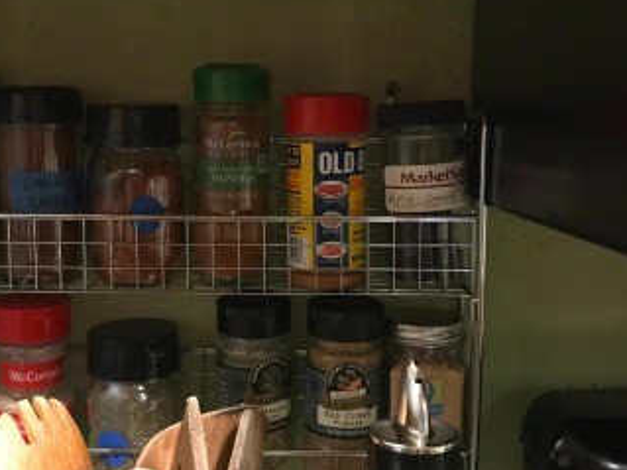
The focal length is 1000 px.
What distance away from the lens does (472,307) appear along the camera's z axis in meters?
0.80

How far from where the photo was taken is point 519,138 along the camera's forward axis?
695 millimetres

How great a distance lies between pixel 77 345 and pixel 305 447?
0.22m

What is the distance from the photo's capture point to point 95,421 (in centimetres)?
81

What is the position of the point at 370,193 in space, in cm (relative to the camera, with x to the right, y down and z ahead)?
(5, -4, 87)

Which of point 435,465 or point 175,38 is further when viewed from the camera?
point 175,38

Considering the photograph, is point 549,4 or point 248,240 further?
point 248,240

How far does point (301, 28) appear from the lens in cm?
86

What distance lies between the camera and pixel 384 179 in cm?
80

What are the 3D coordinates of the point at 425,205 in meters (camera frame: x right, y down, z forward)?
(0.09, -0.02, 0.77)

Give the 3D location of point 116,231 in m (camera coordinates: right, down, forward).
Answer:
(-0.16, 0.00, 0.79)

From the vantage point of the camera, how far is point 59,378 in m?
0.83

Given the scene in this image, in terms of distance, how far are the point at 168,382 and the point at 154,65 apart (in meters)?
0.27

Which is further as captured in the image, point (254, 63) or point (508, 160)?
point (254, 63)

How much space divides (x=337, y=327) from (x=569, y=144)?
275 millimetres

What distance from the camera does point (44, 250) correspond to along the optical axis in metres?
0.80

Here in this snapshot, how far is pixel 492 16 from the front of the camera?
79cm

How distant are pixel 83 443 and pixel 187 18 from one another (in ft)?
1.21

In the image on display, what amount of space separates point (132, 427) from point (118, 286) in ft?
0.38

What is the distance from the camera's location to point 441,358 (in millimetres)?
838

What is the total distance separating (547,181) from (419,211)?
157mm
